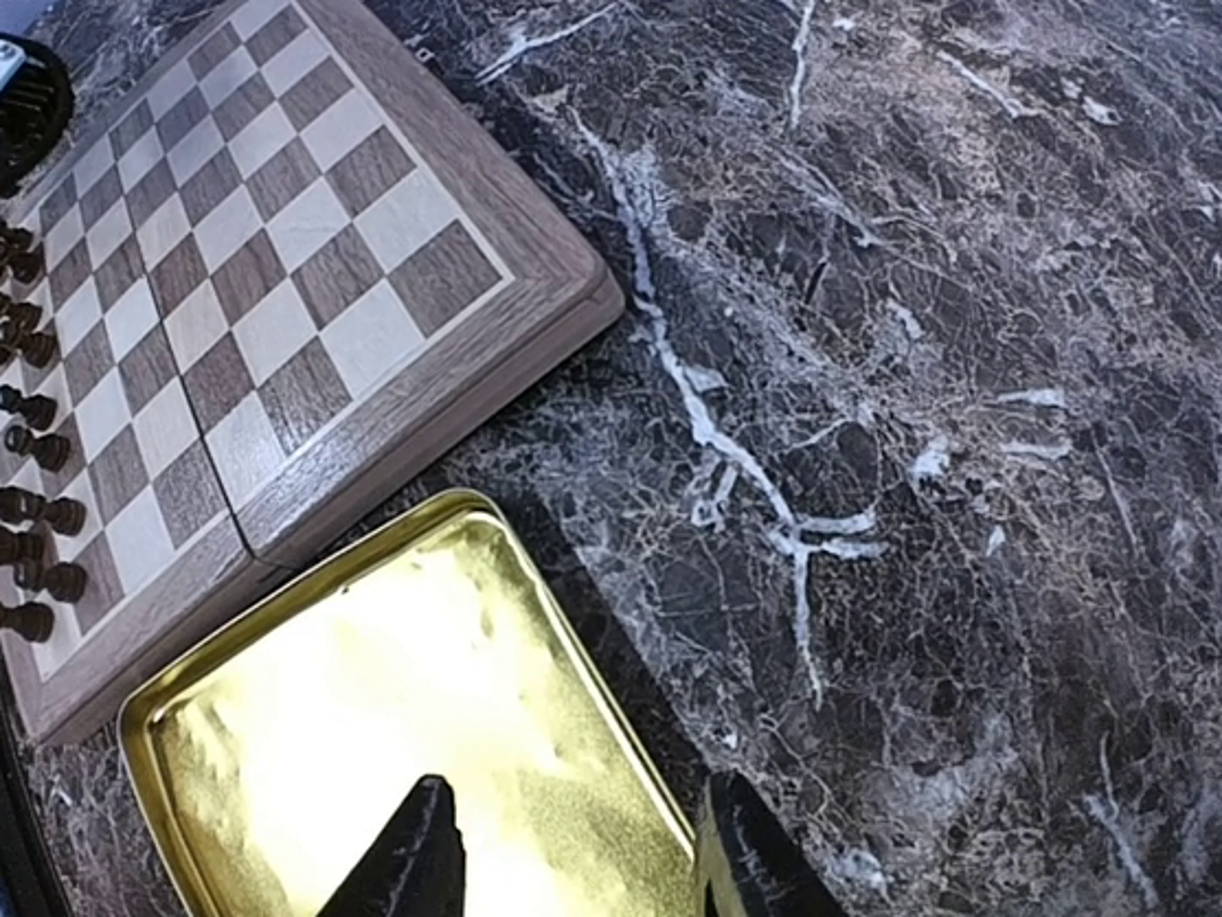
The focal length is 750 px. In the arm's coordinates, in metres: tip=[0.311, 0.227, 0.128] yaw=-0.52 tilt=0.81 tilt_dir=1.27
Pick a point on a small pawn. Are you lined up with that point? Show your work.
Small pawn: at (29, 621)
Spot straight below the gripper: (671, 743)
Gap right in the picture ≈ -0.236 m
Gap up in the picture ≈ 0.025 m
Picture right, in the arm's axes = (cos(yaw), sin(yaw)) = (cos(-0.52), sin(-0.52)) = (0.868, -0.497)
Picture up, in the arm's axes = (-sin(yaw), cos(yaw)) = (0.497, 0.868)
Move = gap right × picture right + gap up × picture up = -0.236 × (0.868, -0.497) + 0.025 × (0.497, 0.868) = (-0.192, 0.139) m
Goal = tip + move = (0.311, 0.227) + (-0.192, 0.139) = (0.119, 0.366) m
Distance to move = √((-0.192)² + 0.139²) = 0.237 m
Lined up (within 0.02 m)? 0.237 ≥ 0.02, so no
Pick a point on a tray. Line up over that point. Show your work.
Tray: at (424, 654)
Spot straight below the gripper: (671, 743)
Gap right in the picture ≈ -0.076 m
Gap up in the picture ≈ 0.027 m
Picture right, in the arm's axes = (cos(yaw), sin(yaw)) = (cos(-0.52), sin(-0.52)) = (0.868, -0.497)
Picture up, in the arm's axes = (-sin(yaw), cos(yaw)) = (0.497, 0.868)
Move = gap right × picture right + gap up × picture up = -0.076 × (0.868, -0.497) + 0.027 × (0.497, 0.868) = (-0.053, 0.061) m
Goal = tip + move = (0.311, 0.227) + (-0.053, 0.061) = (0.258, 0.288) m
Distance to move = √((-0.053)² + 0.061²) = 0.081 m
Already lined up (within 0.02 m)? 0.081 ≥ 0.02, so no
